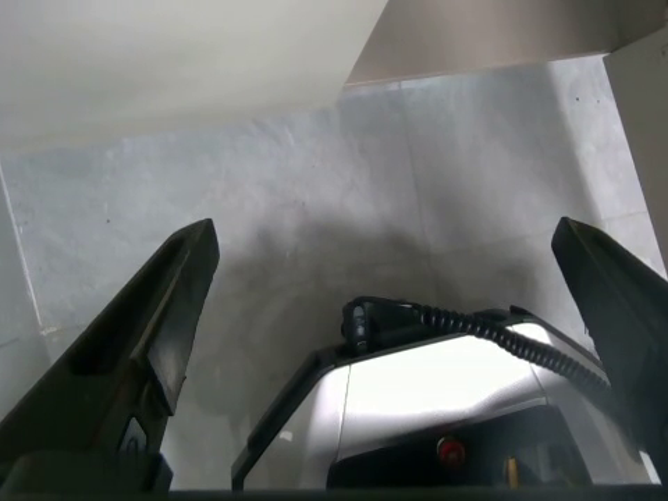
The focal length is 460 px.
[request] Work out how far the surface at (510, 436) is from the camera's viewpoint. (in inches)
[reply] The surface at (510, 436) sits about 19.3 inches away.
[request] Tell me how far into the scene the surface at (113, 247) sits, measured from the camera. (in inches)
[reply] The camera is 24.6 inches from the surface at (113, 247).
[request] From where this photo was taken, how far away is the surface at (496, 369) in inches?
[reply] Maybe 18.8 inches.
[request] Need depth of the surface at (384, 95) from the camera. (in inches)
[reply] It's about 25.3 inches away.
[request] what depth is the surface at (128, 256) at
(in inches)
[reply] The depth is 24.8 inches.
